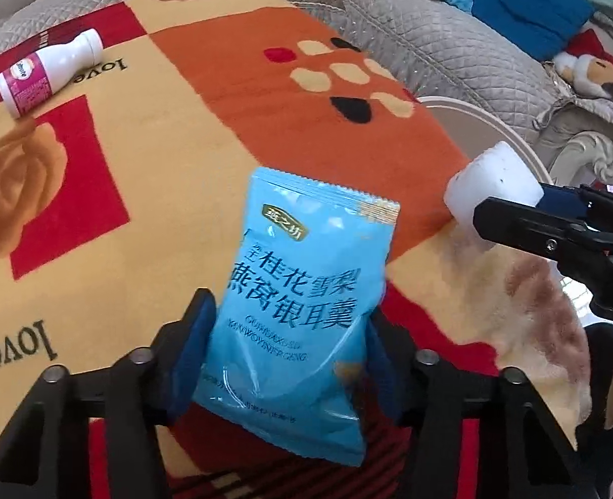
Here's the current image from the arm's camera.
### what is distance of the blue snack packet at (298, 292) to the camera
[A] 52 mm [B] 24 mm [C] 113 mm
[C]

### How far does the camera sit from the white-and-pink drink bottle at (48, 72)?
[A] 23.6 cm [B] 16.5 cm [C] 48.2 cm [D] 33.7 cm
[B]

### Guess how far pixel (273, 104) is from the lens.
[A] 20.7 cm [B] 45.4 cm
[A]

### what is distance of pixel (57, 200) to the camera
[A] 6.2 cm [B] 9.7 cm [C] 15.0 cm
[C]

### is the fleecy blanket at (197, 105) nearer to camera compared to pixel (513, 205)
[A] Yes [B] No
[B]

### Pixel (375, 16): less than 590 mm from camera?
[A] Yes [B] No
[B]

